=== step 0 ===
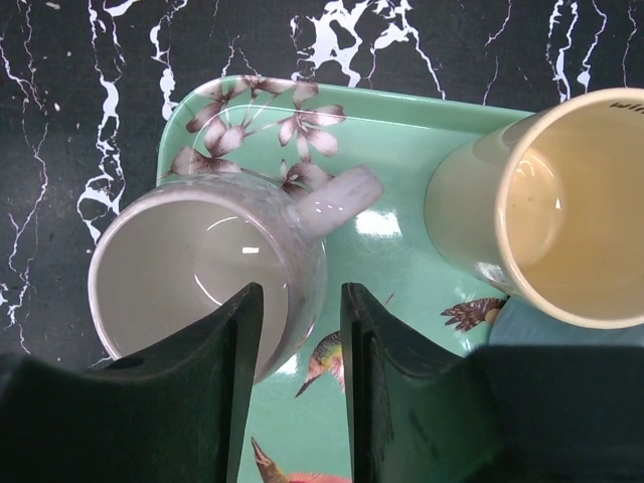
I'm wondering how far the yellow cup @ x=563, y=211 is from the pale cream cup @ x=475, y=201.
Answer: That's roughly 9.8 centimeters.
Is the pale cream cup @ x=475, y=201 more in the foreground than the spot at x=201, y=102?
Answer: yep
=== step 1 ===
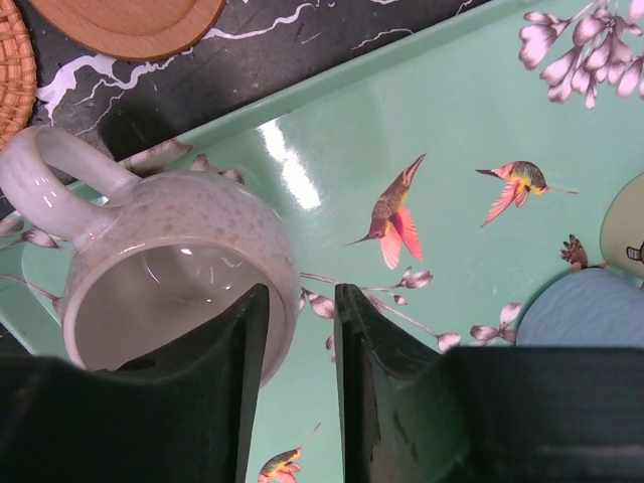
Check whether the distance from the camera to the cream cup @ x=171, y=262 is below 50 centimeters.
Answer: yep
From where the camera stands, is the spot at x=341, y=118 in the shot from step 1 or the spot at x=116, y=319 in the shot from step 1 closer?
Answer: It looks like the spot at x=116, y=319 in the shot from step 1 is nearer.
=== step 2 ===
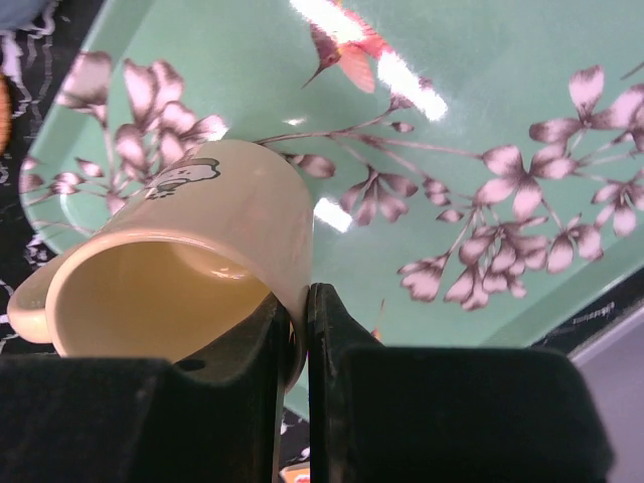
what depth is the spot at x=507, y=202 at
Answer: It's 23.1 centimeters away.
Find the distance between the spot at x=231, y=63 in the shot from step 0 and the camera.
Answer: Around 22.0 centimeters.
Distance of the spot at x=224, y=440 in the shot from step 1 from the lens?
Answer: 6.8 centimeters, roughly.
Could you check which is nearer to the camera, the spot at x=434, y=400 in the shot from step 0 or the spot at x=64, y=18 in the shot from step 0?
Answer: The closer one is the spot at x=434, y=400 in the shot from step 0.
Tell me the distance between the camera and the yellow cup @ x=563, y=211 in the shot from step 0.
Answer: Roughly 21.4 centimeters.
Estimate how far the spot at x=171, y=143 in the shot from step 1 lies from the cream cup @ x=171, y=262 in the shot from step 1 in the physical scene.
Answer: Close to 5.8 centimeters.
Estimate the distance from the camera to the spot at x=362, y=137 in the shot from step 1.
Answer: Close to 21.9 centimeters.
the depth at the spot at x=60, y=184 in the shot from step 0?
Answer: It's about 22.8 centimeters away.
